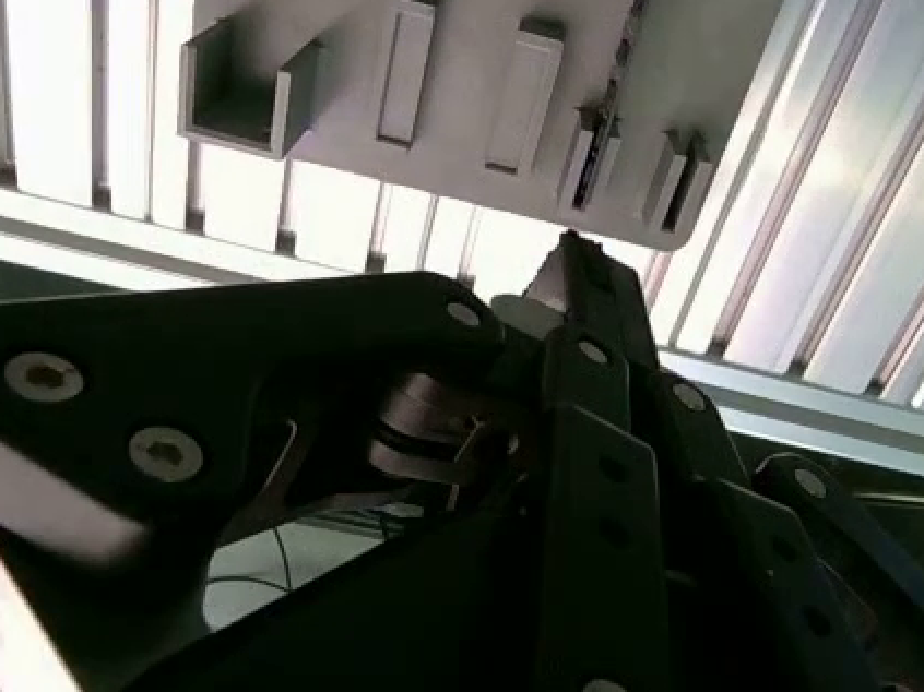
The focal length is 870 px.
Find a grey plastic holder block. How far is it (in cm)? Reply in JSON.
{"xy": [531, 75], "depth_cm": 31.9}
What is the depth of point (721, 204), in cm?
36.0
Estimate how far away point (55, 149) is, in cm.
35.9
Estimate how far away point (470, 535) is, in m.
0.088
